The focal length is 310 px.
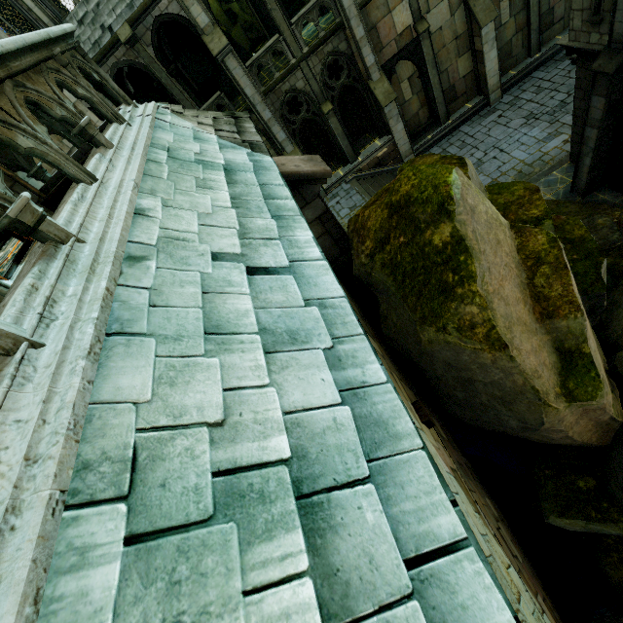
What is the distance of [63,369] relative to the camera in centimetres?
152

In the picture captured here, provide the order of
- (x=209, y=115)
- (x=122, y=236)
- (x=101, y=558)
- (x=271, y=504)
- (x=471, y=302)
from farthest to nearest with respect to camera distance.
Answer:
(x=209, y=115), (x=471, y=302), (x=122, y=236), (x=271, y=504), (x=101, y=558)

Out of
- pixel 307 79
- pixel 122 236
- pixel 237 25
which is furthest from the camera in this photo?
pixel 237 25

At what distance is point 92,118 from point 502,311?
10.6 metres

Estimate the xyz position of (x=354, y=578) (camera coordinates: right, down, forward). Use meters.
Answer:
(0.18, 1.09, 1.27)

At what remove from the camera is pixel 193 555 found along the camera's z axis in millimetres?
1172

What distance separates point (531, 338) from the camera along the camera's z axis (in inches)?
176

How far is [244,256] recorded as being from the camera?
9.09 feet

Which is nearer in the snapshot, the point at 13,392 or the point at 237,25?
the point at 13,392

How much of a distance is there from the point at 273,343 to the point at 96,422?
1.03 m

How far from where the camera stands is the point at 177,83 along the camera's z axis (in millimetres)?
15695

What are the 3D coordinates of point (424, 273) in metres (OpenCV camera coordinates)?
(1.66, -0.56, 4.56)

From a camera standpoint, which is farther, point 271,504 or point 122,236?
point 122,236

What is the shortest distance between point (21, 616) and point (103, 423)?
62cm

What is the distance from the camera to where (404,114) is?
1941cm

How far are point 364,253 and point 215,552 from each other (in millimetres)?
4727

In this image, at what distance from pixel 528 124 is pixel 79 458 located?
918 inches

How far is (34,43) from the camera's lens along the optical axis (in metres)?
3.09

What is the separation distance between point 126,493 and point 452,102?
25.1 m

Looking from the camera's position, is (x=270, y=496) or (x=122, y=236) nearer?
(x=270, y=496)

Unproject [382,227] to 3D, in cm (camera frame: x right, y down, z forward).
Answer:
(111, -132, 488)

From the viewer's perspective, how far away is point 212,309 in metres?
2.17

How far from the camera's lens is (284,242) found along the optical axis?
10.2ft
